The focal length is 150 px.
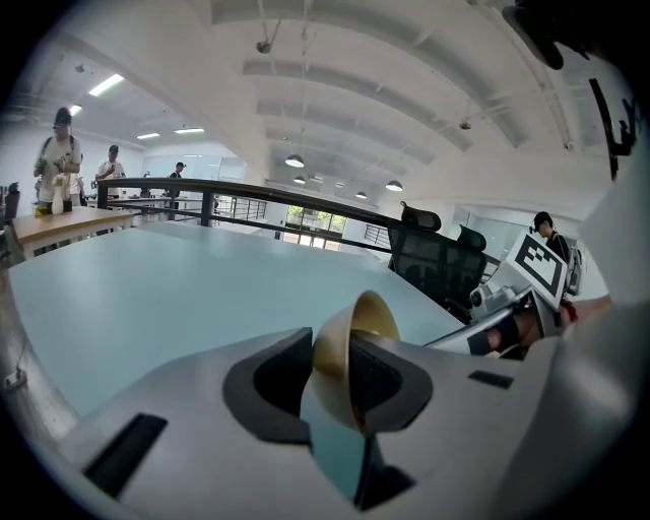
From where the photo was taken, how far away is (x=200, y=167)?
3900mm

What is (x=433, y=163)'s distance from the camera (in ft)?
12.69

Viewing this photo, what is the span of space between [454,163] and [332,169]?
4493mm

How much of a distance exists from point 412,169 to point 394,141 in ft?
5.38

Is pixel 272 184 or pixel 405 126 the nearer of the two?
pixel 405 126

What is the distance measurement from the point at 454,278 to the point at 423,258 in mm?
381

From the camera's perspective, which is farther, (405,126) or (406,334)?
(405,126)

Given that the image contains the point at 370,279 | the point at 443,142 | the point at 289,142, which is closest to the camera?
the point at 370,279

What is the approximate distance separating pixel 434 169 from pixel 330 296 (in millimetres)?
5727

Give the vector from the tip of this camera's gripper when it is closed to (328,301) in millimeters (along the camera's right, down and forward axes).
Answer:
(0, 44, 217)

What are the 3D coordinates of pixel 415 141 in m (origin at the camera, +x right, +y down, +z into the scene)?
(2.515, -3.188, 3.285)

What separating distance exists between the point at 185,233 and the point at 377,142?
5.19m

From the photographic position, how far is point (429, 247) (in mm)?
898

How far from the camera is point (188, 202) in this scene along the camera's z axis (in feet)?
10.56

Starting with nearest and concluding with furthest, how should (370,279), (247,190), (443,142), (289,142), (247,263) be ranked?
(247,263) → (370,279) → (247,190) → (443,142) → (289,142)

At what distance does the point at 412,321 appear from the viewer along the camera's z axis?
299 mm

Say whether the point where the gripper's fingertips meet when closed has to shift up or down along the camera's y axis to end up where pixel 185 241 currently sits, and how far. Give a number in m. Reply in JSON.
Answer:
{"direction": "up", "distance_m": 0.109}

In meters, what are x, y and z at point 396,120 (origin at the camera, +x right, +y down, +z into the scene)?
(1.730, -3.300, 2.773)

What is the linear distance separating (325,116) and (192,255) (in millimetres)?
4616

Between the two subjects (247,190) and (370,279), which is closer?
(370,279)

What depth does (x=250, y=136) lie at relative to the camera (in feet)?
11.27

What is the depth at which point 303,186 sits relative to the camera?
6.77 meters

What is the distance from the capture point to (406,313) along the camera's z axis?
1.089 ft

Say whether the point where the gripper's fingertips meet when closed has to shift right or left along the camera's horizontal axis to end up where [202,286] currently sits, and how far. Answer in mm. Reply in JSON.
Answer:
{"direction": "left", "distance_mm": 249}

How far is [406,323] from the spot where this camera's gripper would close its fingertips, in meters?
0.26

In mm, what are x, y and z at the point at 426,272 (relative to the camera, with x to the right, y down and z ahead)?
(636, 101, 861)

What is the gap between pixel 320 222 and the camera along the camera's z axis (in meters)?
7.45
